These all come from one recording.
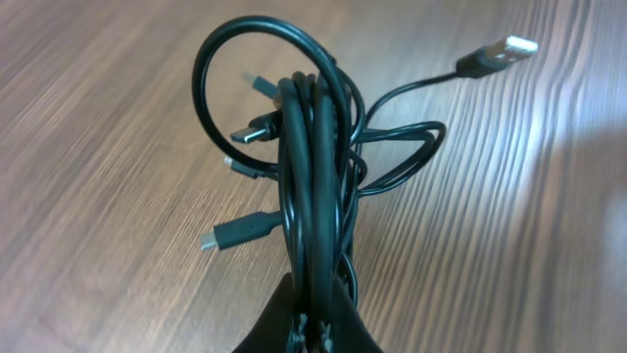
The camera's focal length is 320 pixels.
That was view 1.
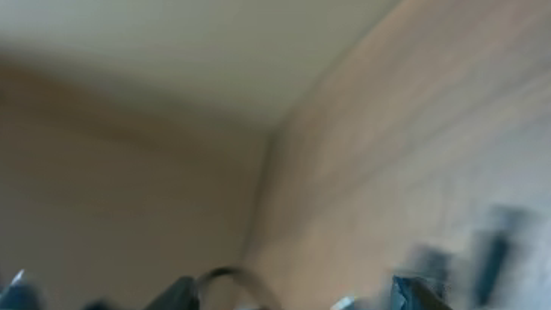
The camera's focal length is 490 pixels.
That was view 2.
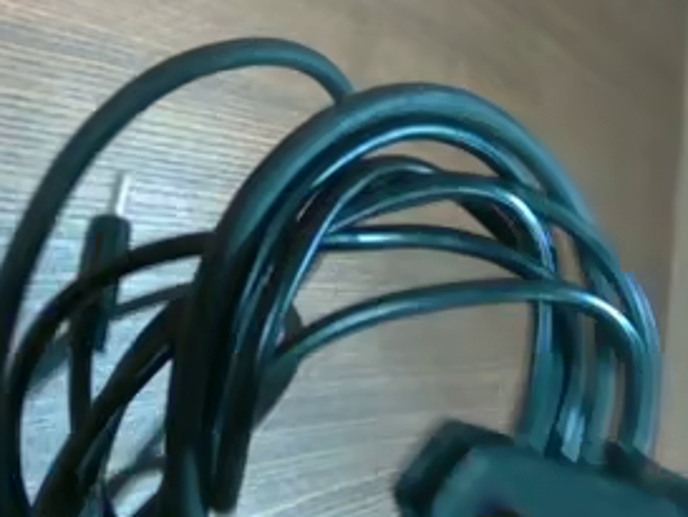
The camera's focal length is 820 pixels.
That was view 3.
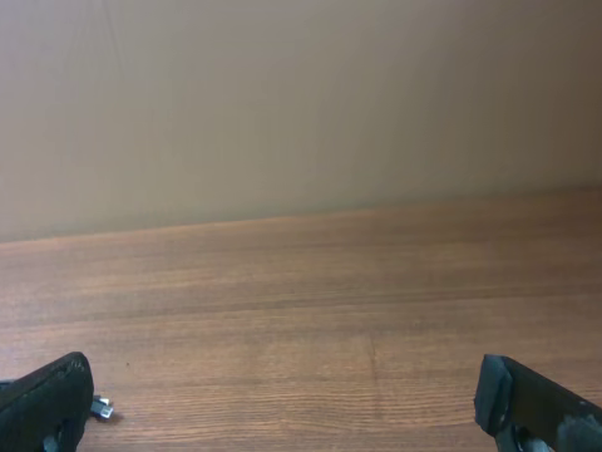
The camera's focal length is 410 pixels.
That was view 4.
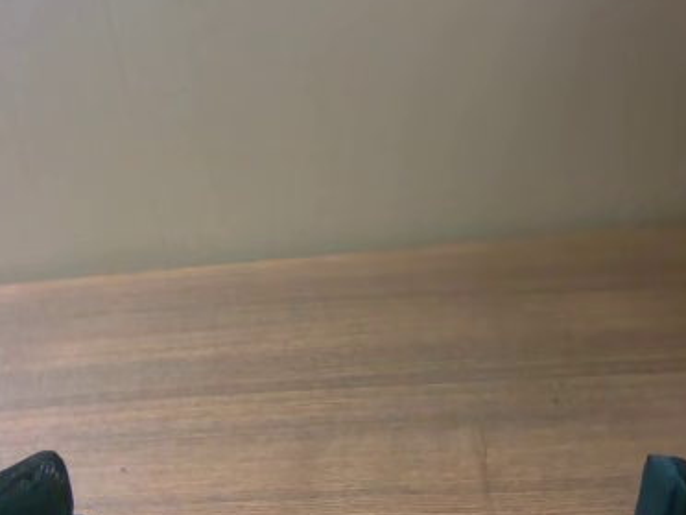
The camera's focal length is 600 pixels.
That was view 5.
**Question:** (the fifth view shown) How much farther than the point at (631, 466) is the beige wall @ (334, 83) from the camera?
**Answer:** Around 25 centimetres

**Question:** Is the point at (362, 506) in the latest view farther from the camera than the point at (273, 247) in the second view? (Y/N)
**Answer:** N

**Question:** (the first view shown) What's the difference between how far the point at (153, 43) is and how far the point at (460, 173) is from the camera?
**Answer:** Around 6 centimetres

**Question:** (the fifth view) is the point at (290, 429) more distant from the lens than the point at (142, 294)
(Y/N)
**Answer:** N

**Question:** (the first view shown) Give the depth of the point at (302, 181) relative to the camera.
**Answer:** Around 8 centimetres

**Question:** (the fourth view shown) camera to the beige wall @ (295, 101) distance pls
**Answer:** Around 57 centimetres

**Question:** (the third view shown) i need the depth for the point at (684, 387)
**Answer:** Around 84 centimetres

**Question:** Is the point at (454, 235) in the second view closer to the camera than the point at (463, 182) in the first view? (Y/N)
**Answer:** N

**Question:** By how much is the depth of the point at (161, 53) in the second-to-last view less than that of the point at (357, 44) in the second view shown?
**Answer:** 19 centimetres

